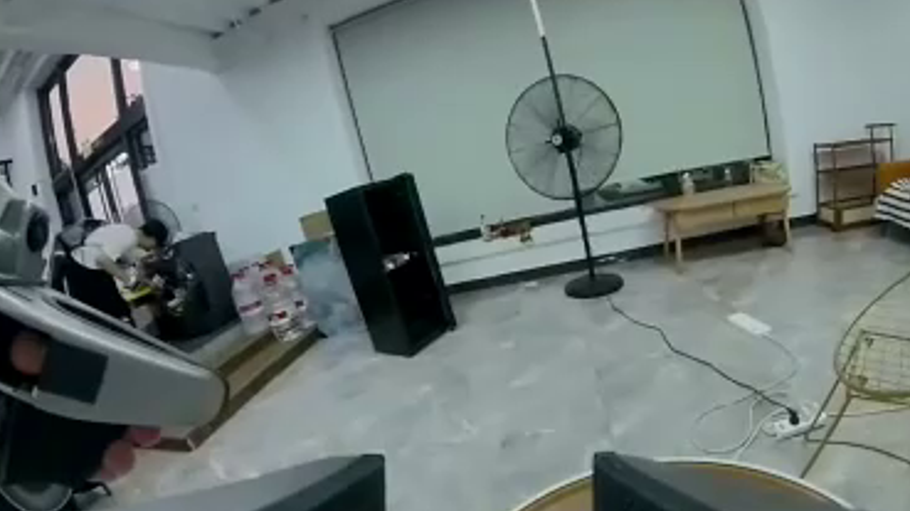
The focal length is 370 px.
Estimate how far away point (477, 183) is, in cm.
311.2
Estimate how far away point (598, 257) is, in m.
2.984
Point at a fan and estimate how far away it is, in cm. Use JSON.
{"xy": [565, 139], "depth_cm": 225.2}
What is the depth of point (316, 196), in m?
3.156
